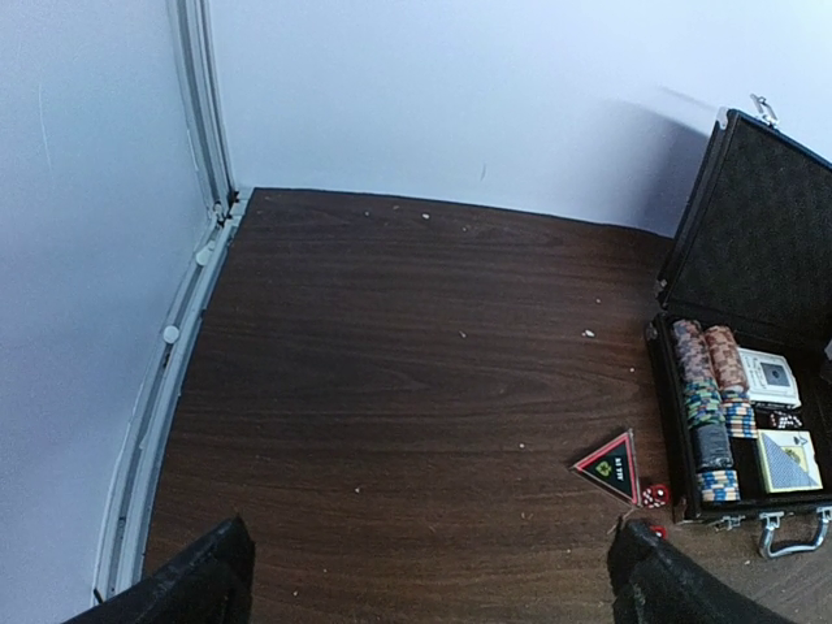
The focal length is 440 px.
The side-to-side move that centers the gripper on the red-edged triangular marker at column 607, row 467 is 5.6 in to the right.
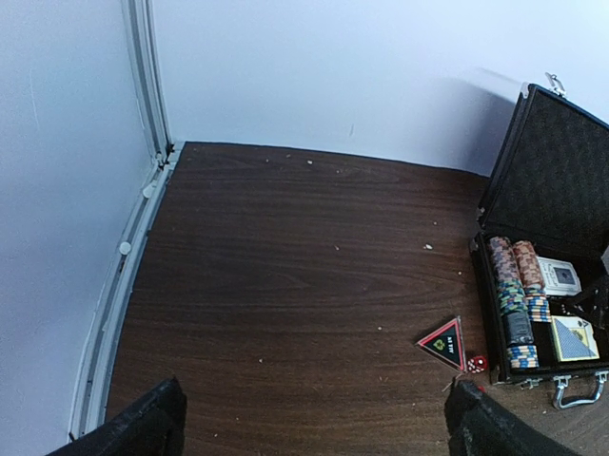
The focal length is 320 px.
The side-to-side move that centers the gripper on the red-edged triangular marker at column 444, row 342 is 5.7 in to the right.
